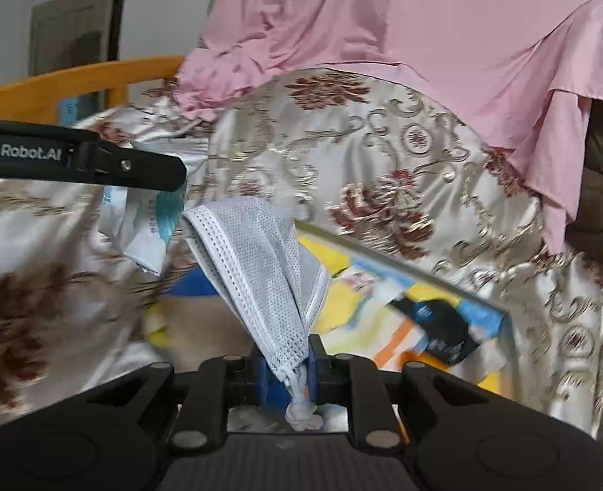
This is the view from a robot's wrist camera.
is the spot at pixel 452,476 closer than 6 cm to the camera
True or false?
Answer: True.
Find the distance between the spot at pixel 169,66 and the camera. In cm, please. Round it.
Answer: Roughly 67 cm.
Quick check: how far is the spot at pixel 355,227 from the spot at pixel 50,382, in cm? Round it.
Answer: I get 43 cm.
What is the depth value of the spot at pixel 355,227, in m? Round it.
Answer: Roughly 0.49 m from the viewpoint.
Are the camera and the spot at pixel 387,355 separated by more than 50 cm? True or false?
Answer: False.
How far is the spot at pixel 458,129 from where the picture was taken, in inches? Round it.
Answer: Close to 22 in.
